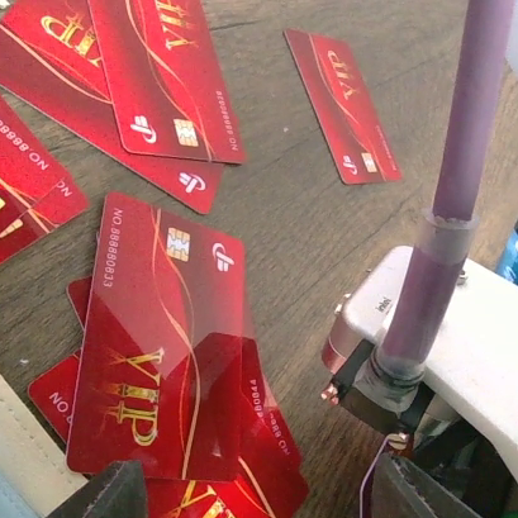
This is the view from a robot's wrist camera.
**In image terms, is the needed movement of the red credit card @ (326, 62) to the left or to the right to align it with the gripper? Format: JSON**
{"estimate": "left"}

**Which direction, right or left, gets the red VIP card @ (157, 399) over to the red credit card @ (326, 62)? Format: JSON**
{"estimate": "right"}

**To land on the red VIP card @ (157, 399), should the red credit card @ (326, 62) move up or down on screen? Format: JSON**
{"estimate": "down"}

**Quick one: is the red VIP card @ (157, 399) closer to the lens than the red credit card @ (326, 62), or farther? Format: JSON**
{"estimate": "closer"}

